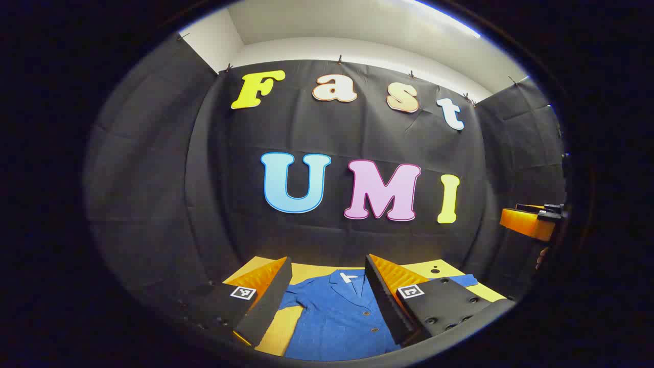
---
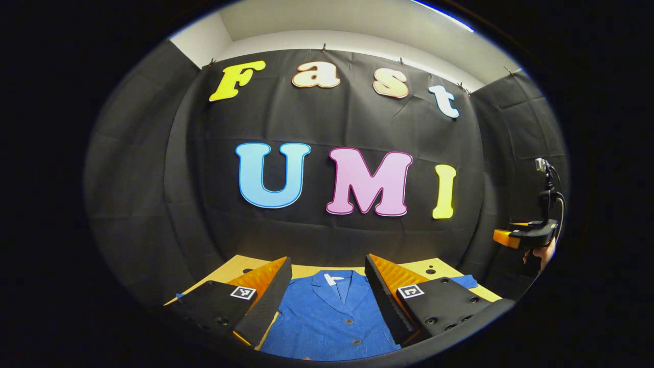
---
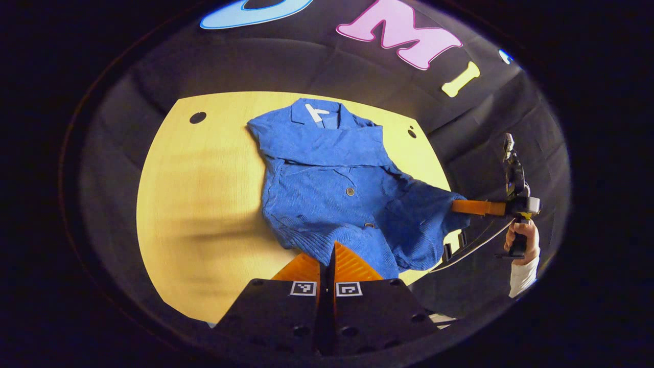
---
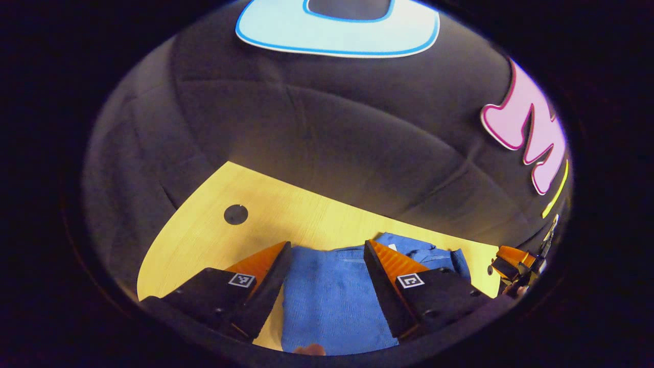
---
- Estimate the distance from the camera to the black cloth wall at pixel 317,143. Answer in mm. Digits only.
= 273
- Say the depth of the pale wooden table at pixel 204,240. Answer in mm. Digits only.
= 285
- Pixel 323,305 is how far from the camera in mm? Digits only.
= 229
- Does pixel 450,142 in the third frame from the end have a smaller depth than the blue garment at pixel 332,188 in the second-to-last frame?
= no
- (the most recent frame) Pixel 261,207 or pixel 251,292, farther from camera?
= pixel 261,207
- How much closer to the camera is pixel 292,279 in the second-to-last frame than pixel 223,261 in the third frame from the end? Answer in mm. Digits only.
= 684
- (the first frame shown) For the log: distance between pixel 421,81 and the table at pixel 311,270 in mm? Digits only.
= 1495
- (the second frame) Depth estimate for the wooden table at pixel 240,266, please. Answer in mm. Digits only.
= 633
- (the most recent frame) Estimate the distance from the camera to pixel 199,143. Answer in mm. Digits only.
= 383
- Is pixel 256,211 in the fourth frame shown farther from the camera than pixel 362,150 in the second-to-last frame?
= no
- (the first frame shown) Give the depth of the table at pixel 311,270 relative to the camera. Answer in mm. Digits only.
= 725
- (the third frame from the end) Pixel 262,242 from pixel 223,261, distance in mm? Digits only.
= 402
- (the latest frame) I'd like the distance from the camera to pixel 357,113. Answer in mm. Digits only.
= 208
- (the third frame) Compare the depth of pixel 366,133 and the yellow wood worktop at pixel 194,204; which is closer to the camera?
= yellow wood worktop at pixel 194,204
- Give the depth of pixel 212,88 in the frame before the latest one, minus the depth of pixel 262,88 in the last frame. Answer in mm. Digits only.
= 135
